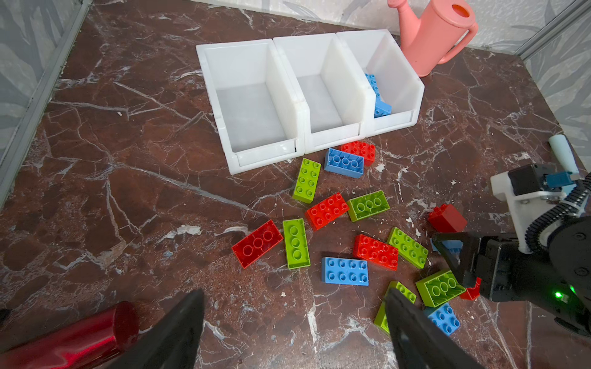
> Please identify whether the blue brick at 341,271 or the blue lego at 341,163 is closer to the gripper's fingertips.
The blue brick.
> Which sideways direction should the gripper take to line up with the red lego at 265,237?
Left.
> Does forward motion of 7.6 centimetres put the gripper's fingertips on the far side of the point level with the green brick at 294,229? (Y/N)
N.
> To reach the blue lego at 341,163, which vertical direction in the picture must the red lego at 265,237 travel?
Up.
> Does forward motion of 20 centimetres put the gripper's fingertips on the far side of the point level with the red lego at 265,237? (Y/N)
Y.
